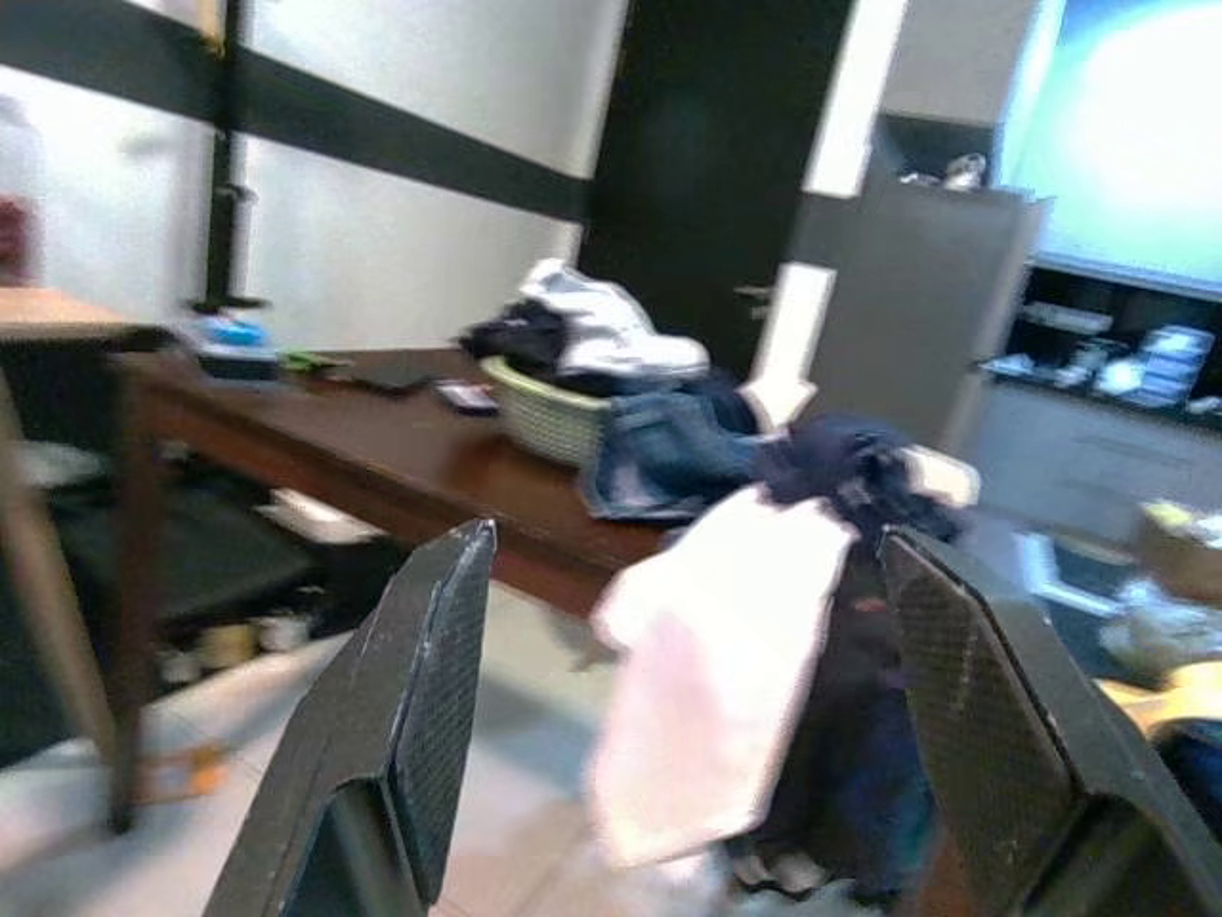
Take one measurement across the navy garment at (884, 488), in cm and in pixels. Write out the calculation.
Real size ~ 17.4 cm
Endpoints: (780, 439), (959, 524)
Size in the image = sqrt((959 - 780)**2 + (524 - 439)**2) = 198 px
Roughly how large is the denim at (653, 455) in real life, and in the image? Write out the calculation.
Real size ~ 15.6 cm
Endpoints: (597, 453), (756, 459)
Size in the image = sqrt((756 - 597)**2 + (459 - 453)**2) = 159 px
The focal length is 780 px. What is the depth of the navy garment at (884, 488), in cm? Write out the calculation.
Depth = focal length * real size / size in the image = 780 * 17.4 / 198 = 68.5 cm
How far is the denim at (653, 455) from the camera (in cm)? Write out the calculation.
Depth = focal length * real size / size in the image = 780 * 15.6 / 159 = 76.5 cm
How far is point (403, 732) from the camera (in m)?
0.073
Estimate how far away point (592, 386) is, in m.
0.841
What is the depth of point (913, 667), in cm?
9.9
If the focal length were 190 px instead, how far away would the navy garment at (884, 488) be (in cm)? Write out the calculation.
Depth = focal length * real size / size in the image = 190 * 17.4 / 198 = 16.7 cm
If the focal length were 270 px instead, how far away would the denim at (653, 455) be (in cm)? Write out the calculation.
Depth = focal length * real size / size in the image = 270 * 15.6 / 159 = 26.5 cm
